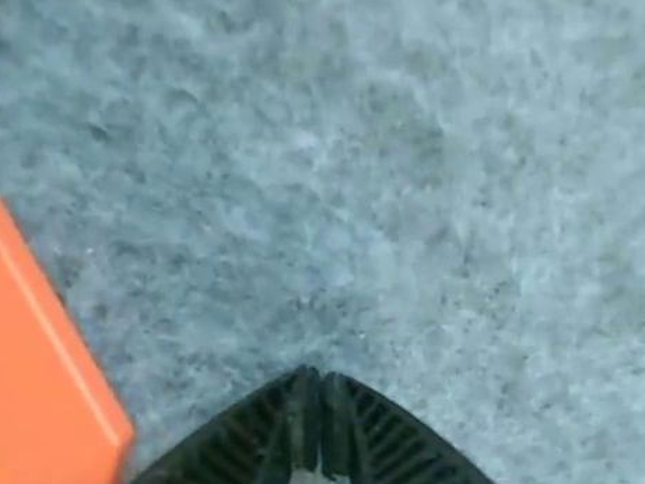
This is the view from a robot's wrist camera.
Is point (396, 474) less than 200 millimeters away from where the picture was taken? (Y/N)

Y.

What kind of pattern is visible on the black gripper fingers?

Parallel ridges or slats

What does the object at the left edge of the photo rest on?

The orange object rests on a mottled grey surface.

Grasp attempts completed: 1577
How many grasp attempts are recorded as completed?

1577 grasp attempts

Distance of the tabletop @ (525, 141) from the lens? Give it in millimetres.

The distance between the lens and the tabletop @ (525, 141) is 135 millimeters.

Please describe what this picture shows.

The picture shows a close view of a mottled blue-grey surface, with the tips of a black ribbed gripper at the bottom and part of a smooth orange object at the left edge.

